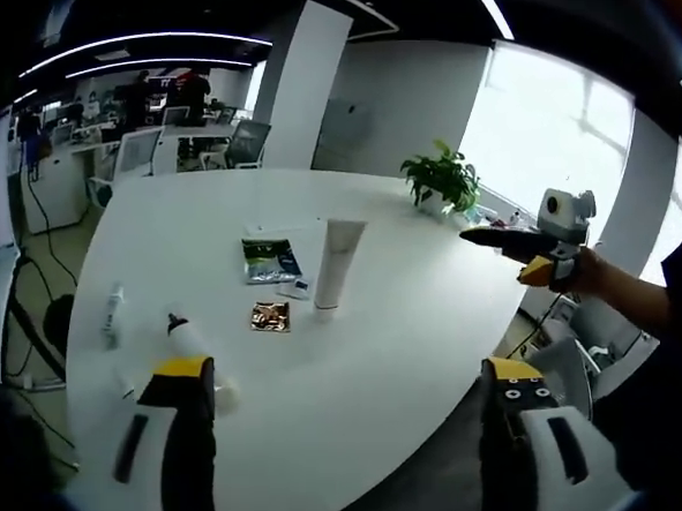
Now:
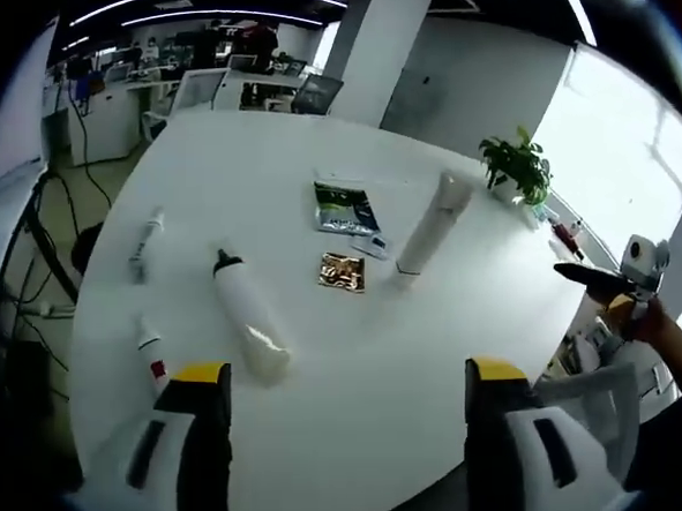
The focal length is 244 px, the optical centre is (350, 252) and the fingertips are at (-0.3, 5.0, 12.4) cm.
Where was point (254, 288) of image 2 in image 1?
[200, 341]
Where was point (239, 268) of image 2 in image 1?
[187, 326]
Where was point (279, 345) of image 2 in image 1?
[224, 382]
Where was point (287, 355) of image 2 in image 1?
[234, 391]
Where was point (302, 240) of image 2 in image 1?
[236, 294]
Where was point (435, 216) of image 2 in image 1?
[331, 258]
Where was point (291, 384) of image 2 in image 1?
[241, 413]
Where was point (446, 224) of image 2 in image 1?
[344, 262]
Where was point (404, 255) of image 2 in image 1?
[318, 294]
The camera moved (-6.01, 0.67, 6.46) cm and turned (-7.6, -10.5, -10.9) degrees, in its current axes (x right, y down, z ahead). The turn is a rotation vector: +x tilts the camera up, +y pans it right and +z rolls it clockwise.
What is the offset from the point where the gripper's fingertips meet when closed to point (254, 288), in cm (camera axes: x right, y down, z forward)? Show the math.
In image 1: (200, 341)
Lens distortion: too large to triangulate
Depth ≈ 24.7 cm
Right of the camera ≈ -10.4 cm
Down from the camera ≈ 3.9 cm
Offset = (right, down, depth) - fingertips = (-10.4, 3.9, 24.7) - (-0.3, 5.0, 12.4) = (-10.1, -1.1, 12.3) cm
Between the fingers? no
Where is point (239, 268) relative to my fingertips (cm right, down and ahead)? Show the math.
In image 1: (187, 326)
Lens distortion: too large to triangulate
Depth ≈ 25.1 cm
Right of the camera ≈ -12.4 cm
Down from the camera ≈ 1.7 cm
Offset = (right, down, depth) - fingertips = (-12.4, 1.7, 25.1) - (-0.3, 5.0, 12.4) = (-12.1, -3.3, 12.7) cm
Between the fingers? no
